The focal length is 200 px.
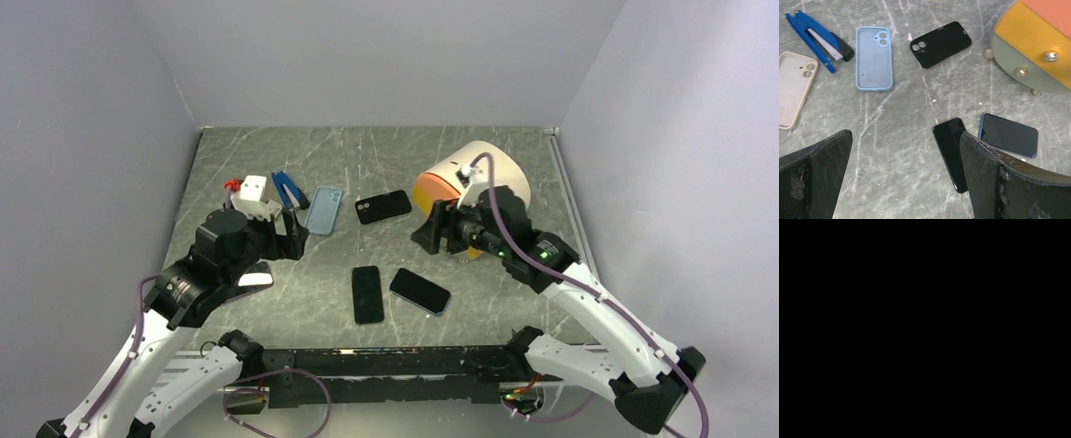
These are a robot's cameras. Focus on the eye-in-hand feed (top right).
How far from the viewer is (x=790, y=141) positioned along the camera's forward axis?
1.151ft

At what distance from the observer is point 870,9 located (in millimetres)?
464

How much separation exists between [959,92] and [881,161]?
23.2 centimetres

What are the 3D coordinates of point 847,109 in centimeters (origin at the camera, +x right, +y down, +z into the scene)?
(-15.8, 0.0, 39.1)

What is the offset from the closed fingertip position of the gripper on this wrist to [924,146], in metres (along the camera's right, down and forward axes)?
(0.014, 0.059, 0.262)

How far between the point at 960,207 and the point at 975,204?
0.321 metres

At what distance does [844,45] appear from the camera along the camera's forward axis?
397 millimetres

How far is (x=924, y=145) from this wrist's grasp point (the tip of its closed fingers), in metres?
0.269

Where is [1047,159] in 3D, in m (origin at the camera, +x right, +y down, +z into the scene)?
(0.287, 0.118, 0.474)

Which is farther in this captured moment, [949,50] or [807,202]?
[949,50]

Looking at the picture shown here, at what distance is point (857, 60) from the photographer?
1.358 ft

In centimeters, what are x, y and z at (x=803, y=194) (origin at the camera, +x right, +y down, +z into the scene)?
(-5.3, 3.7, 8.1)

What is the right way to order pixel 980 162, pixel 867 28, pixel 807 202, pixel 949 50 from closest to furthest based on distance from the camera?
pixel 807 202 < pixel 980 162 < pixel 867 28 < pixel 949 50

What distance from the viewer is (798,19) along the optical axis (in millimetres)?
387

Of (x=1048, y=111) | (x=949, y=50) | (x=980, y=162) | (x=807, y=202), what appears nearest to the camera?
(x=807, y=202)

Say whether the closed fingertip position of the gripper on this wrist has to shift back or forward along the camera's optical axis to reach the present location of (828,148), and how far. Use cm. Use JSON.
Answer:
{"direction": "back", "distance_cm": 4.4}

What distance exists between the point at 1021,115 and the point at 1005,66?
0.405 ft

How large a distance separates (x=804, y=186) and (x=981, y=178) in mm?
85

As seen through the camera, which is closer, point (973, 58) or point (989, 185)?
point (989, 185)

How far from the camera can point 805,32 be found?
0.376m

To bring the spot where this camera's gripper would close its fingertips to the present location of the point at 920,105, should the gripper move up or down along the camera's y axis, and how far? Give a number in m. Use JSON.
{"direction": "up", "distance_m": 0.027}

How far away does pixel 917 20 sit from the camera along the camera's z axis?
0.488 metres

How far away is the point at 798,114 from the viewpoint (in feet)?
1.184

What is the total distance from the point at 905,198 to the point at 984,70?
1.145 ft

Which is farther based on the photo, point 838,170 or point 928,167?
point 928,167

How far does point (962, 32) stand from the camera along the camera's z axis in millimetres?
504

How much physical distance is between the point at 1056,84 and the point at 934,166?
309 millimetres
